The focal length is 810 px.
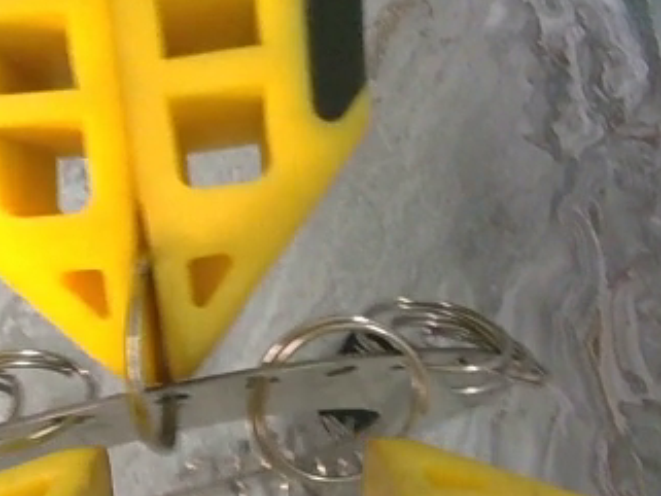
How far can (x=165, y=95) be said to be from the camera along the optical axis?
7.9cm

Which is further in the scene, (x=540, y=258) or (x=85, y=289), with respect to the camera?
(x=540, y=258)

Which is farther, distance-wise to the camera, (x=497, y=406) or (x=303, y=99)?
(x=497, y=406)

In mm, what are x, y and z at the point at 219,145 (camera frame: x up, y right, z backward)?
(12, -13, -94)

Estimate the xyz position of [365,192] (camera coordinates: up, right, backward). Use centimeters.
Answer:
(2.1, 1.3, -30.8)

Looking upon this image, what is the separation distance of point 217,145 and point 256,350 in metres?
0.182

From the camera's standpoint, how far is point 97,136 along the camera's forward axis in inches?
3.13

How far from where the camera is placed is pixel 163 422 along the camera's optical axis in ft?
0.320

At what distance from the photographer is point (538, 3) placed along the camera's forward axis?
379 mm

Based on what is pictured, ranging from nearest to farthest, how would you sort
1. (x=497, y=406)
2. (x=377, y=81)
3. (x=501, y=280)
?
(x=497, y=406) → (x=501, y=280) → (x=377, y=81)

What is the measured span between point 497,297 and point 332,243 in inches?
2.44

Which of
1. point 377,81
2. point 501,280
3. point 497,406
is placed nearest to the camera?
point 497,406

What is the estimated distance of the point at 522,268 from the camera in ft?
1.014

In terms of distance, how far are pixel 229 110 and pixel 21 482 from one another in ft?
0.144

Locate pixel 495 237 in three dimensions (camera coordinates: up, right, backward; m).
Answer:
(0.004, 0.061, -0.312)

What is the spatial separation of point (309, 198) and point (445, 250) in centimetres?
22.4

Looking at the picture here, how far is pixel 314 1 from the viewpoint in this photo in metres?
0.079

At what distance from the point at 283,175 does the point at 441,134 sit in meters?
0.253

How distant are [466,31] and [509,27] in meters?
0.022

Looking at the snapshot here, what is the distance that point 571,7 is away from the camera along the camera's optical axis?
0.382 metres

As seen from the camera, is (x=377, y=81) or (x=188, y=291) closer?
(x=188, y=291)

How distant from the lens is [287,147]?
8.3cm

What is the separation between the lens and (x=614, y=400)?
294 mm
